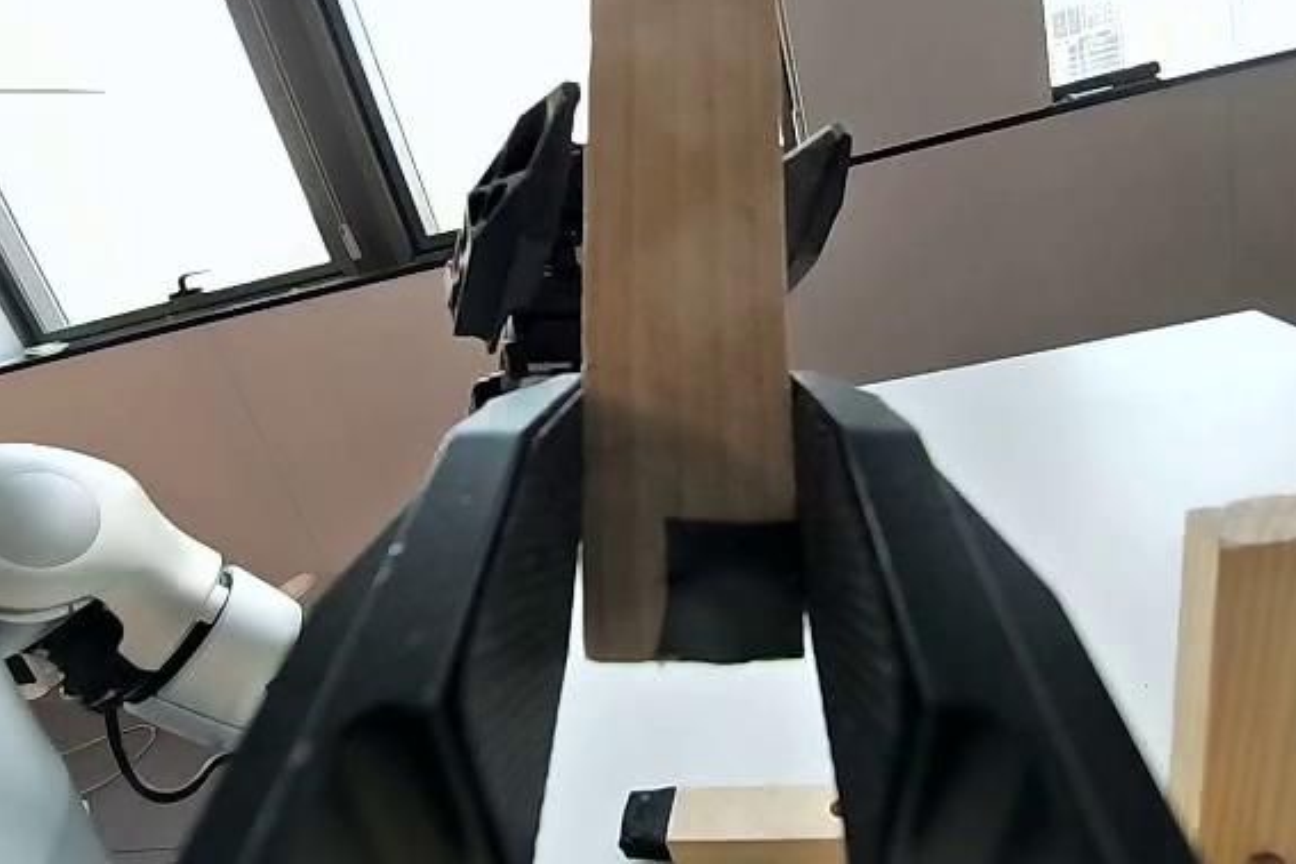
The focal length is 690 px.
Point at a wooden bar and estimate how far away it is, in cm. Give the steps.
Position in the image: (684, 110)
Endpoints: (588, 215), (784, 213)
Size in the image = sqrt((784 - 588)^2 + (215 - 213)^2) = 196 px
Physical size: about 2.9 cm
Distance from the camera = focal length * physical size / size in the image = 690 * 2.9 / 196 = 10.2 cm
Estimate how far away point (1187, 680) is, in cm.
18.6
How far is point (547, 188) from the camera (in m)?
0.20
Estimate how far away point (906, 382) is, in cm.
84.5
